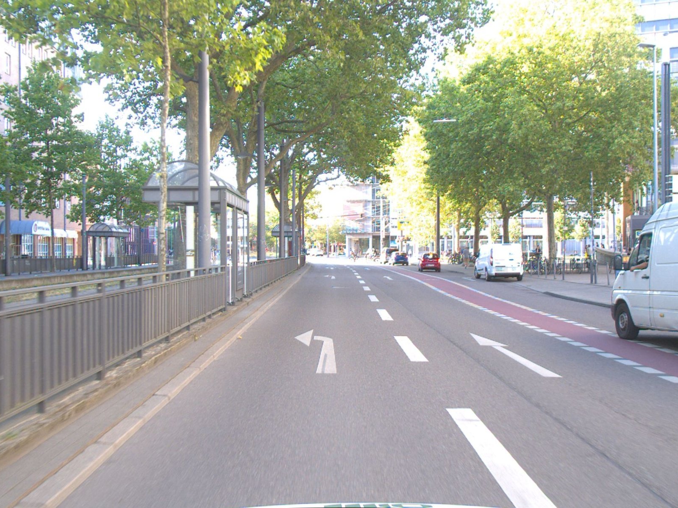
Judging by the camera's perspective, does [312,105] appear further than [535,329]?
Yes

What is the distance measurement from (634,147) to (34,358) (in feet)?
133

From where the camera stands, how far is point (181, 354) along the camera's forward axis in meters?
9.66

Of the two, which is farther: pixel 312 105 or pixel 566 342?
pixel 312 105

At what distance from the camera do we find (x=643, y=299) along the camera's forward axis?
495 inches

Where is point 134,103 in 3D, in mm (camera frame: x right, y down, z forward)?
(-10719, -7538, 35977)

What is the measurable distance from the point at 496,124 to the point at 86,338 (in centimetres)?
3694

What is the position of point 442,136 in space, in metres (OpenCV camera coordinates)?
(7.41, -8.01, 48.80)

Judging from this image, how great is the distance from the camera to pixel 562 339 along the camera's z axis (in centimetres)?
1296

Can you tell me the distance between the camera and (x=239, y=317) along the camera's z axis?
1525cm

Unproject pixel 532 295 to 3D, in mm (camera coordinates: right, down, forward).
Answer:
(7597, 1554, 26900)

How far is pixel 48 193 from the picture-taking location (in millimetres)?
40751

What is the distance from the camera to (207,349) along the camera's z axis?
1024 centimetres

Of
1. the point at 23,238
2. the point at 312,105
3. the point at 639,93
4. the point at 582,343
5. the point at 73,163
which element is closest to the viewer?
the point at 582,343

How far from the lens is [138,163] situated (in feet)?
178

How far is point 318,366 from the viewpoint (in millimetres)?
9469

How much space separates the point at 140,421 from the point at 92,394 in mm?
692

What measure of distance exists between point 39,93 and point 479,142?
29.7m

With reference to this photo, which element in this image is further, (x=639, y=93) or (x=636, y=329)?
(x=639, y=93)

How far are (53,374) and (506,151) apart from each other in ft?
157

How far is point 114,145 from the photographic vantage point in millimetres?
51646

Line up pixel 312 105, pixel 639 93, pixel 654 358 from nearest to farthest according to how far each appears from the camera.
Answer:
pixel 654 358, pixel 312 105, pixel 639 93

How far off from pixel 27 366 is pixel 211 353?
194 inches
